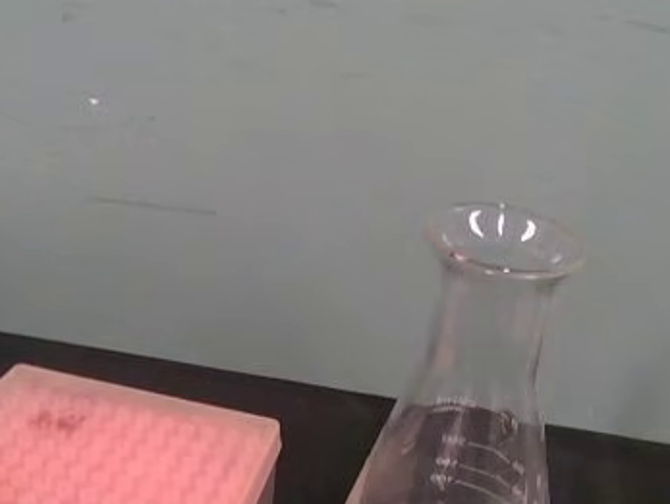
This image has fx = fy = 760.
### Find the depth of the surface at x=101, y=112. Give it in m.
Close to 0.641 meters.

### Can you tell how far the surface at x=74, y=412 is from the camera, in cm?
It's about 28.2 centimeters away.

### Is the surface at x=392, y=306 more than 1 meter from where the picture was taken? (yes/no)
No

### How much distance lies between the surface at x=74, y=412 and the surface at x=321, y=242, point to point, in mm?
Close to 388 millimeters.

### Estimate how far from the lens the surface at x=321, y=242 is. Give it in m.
The depth is 0.653 meters.

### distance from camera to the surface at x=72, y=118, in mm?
Roughly 648 millimeters.

